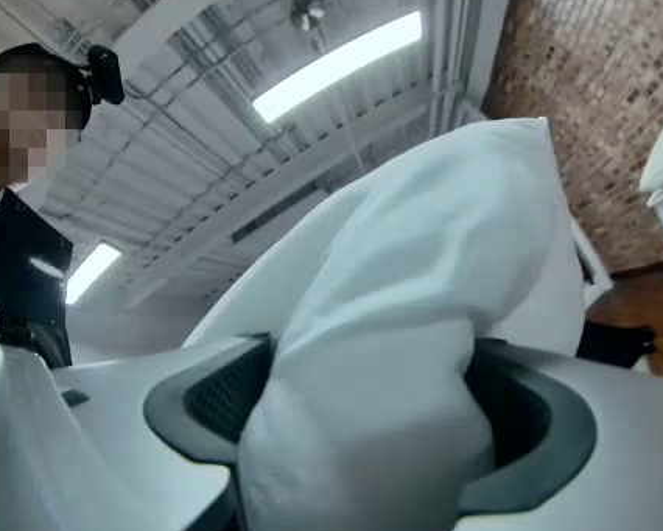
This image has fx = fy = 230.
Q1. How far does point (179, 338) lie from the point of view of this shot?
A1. 13 feet.

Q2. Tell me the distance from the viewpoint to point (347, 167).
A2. 10 feet.

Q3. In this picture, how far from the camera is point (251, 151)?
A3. 7 feet.

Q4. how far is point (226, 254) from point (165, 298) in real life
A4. 5 feet.

